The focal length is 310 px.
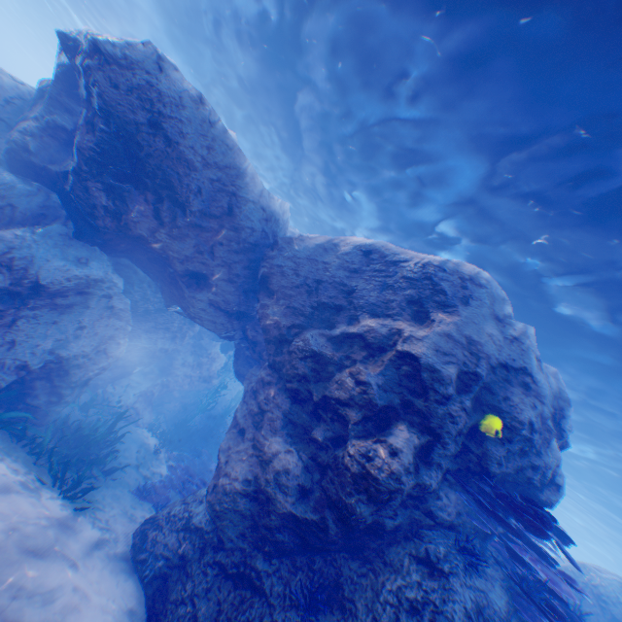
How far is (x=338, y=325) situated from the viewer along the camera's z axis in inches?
259

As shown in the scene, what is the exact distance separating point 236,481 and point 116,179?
644 centimetres

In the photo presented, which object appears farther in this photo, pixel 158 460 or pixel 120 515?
pixel 158 460

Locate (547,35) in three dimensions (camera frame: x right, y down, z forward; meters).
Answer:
(3.88, -4.52, 5.10)

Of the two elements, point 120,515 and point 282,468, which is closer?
point 282,468

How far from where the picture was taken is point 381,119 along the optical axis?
29.3 feet

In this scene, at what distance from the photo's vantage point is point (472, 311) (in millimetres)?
5914

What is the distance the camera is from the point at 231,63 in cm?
1211

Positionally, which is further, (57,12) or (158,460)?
(57,12)

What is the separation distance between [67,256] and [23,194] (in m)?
1.53

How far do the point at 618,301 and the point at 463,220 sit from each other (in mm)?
4433

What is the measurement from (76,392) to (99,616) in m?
5.35

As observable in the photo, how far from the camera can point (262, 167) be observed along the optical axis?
17.9 metres

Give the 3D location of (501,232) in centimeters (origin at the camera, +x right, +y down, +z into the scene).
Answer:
(552, -226, 898)

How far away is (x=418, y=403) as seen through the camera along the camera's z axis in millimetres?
5199

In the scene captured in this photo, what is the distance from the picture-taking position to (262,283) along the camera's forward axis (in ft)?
25.2

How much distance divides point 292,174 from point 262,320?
36.6ft

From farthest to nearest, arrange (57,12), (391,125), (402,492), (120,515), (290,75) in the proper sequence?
(57,12), (290,75), (391,125), (120,515), (402,492)

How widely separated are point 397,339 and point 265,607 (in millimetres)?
4661

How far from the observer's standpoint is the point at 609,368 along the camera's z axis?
10.1m

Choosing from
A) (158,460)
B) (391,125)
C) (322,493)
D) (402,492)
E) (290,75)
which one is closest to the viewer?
(402,492)

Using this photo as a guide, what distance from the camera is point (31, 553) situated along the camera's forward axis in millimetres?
4227

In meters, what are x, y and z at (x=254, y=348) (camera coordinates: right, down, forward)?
(-1.61, 1.06, 8.78)
